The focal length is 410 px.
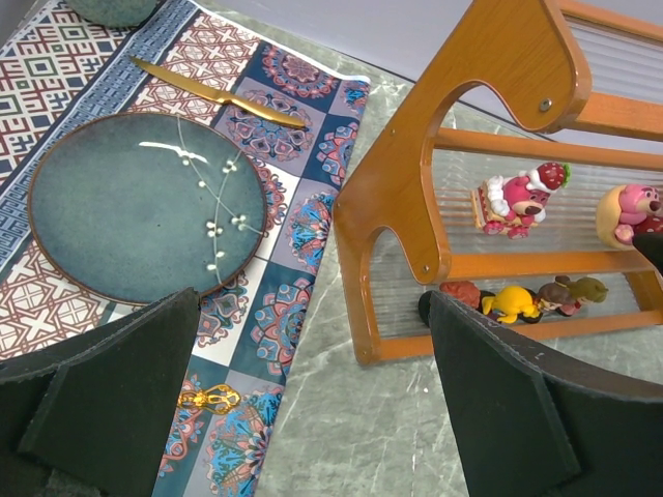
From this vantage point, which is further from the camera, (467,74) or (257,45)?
(257,45)

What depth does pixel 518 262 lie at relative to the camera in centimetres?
33.5

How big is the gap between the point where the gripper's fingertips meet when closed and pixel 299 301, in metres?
0.28

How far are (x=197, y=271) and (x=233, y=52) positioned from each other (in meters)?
0.32

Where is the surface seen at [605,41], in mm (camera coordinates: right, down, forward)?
(175, -133, 255)

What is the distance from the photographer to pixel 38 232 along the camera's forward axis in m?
0.34

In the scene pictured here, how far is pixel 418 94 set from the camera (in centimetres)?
31.4

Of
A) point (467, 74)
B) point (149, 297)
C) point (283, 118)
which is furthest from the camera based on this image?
point (283, 118)

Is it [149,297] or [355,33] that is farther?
[355,33]

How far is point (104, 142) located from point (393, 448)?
0.42 meters

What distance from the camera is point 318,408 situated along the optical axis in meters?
0.39

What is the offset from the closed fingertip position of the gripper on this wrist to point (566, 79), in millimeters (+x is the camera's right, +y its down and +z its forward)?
(122, -103, 49)

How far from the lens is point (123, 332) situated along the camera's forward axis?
9.8 cm

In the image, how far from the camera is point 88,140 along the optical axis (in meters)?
0.40

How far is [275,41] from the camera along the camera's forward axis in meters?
0.56

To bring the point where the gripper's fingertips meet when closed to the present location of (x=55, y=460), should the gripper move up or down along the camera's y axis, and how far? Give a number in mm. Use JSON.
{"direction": "down", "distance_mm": 20}

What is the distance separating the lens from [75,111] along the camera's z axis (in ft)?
1.39

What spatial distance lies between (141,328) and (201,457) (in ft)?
0.95

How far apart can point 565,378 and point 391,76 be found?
2.043 feet

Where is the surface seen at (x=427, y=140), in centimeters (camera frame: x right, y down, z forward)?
(7.4, -8.5, 30.9)

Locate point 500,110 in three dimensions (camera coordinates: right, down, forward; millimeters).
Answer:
(288, -238, 680)

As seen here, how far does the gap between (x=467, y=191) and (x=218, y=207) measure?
0.25 meters

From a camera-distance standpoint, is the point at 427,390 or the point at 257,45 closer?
the point at 427,390

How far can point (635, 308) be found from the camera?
0.60 meters

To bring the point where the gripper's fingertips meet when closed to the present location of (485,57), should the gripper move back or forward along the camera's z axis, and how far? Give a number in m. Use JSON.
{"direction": "forward", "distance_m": 0.098}

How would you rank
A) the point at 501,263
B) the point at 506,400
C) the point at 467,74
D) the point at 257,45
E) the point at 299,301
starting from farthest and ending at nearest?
the point at 257,45, the point at 299,301, the point at 501,263, the point at 467,74, the point at 506,400

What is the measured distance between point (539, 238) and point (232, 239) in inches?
11.72
